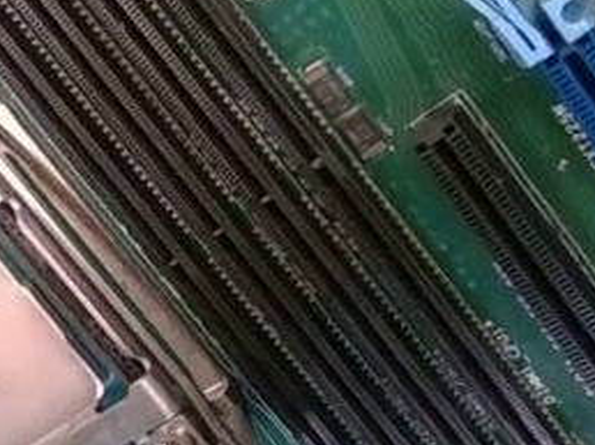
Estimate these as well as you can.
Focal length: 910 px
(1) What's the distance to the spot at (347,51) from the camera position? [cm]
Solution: Estimated at 14.1 cm.
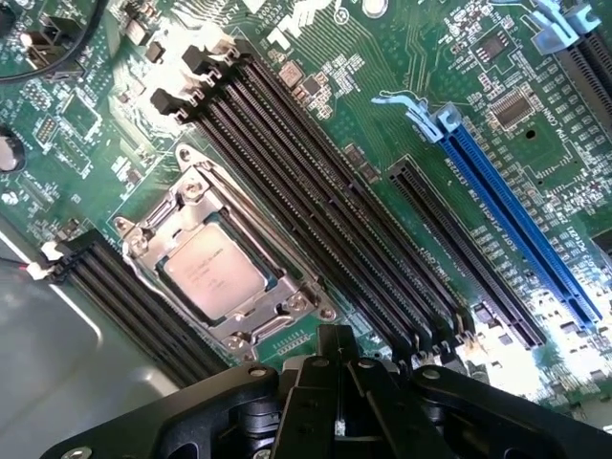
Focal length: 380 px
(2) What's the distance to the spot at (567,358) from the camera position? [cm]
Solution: Estimated at 15.5 cm.
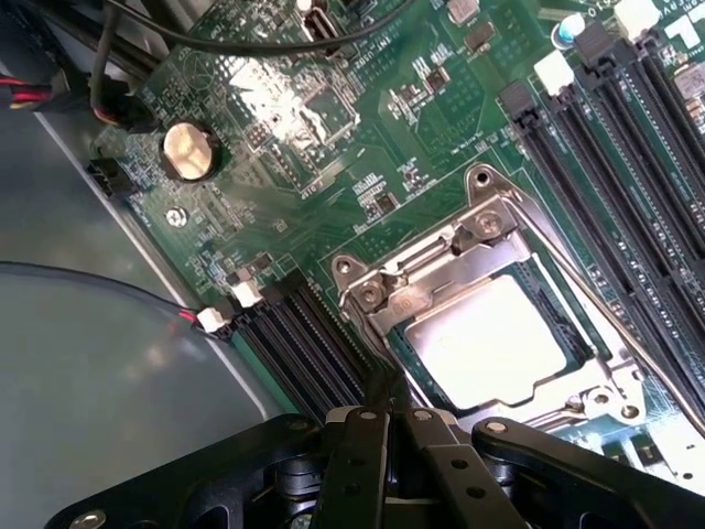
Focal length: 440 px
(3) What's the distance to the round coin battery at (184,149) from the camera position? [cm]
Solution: Estimated at 15.6 cm.
